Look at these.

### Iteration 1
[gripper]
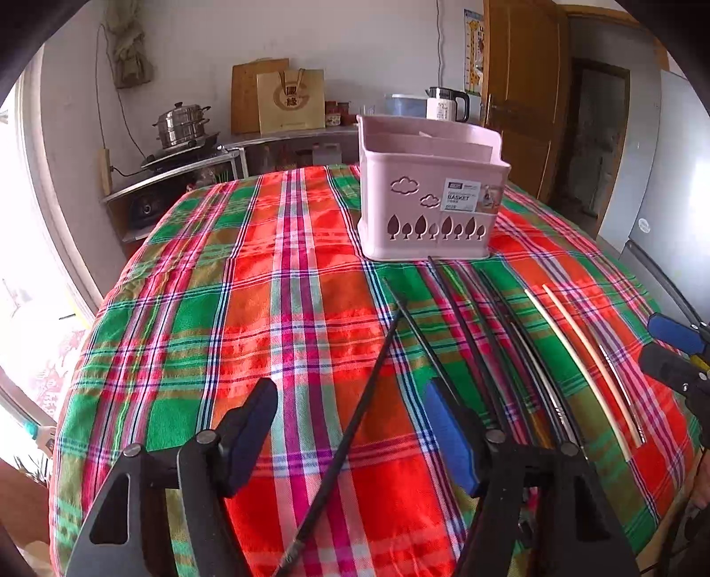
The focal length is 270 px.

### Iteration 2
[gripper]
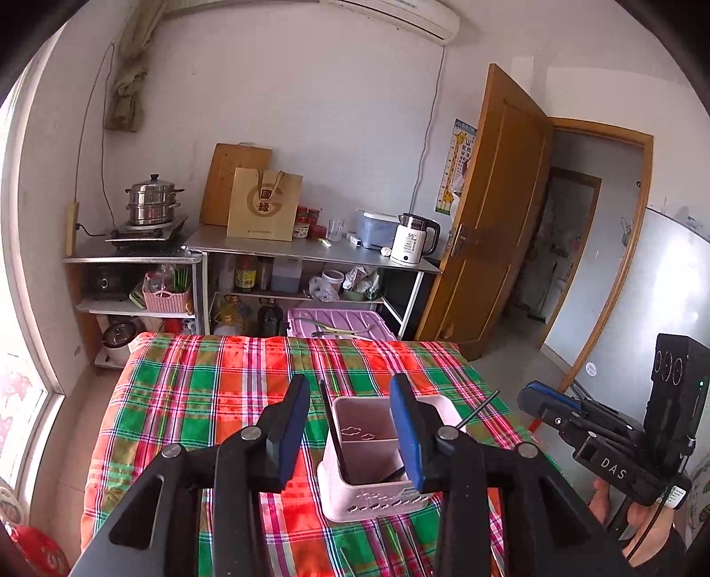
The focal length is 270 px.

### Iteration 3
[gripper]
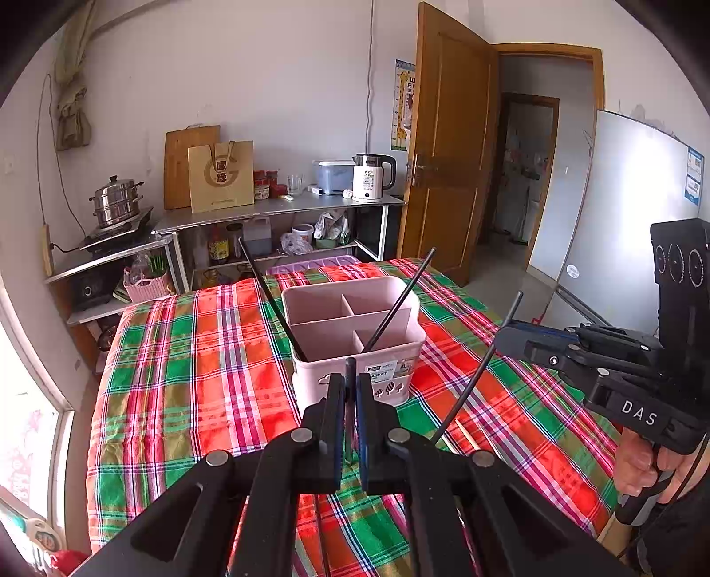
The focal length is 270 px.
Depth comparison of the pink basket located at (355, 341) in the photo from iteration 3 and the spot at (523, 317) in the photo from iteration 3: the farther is the spot at (523, 317) in the photo from iteration 3.
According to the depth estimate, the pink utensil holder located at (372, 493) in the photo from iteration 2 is 23.6 centimeters from the camera.
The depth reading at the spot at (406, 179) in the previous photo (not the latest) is 152.1 centimeters.
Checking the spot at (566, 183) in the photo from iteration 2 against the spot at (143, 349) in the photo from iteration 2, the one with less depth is the spot at (143, 349) in the photo from iteration 2.
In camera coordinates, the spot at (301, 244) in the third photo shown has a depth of 149.7 centimeters.
